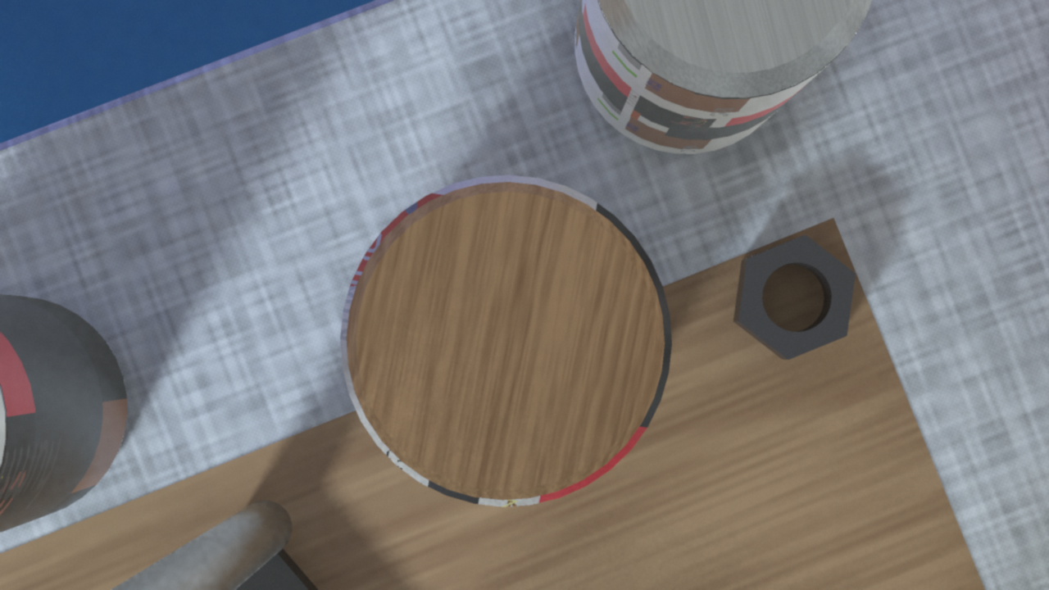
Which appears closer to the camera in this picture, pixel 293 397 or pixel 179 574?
pixel 179 574

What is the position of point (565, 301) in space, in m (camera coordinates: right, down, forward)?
(0.008, 0.001, 0.421)

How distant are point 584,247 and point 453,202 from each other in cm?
2.6

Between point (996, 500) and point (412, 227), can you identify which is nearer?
point (412, 227)

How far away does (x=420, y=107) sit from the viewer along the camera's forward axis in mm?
540

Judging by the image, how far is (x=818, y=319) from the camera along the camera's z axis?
53.5 cm

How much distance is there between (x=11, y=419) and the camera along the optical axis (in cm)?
41.3

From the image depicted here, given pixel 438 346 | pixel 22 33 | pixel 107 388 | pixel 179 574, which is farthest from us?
pixel 22 33

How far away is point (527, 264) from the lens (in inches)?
16.59

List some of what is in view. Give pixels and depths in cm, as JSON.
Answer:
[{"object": "jar", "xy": [506, 341], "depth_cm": 42.1}]

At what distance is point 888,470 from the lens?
21.19 inches

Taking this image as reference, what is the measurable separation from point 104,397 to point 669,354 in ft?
0.457

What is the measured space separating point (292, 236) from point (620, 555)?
0.110 metres

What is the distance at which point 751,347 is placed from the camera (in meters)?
0.539

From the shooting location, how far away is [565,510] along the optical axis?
1.766ft

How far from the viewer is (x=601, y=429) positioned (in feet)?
1.381

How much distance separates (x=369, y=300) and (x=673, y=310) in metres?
0.134

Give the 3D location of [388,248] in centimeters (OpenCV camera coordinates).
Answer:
(-2.5, -0.9, 42.1)
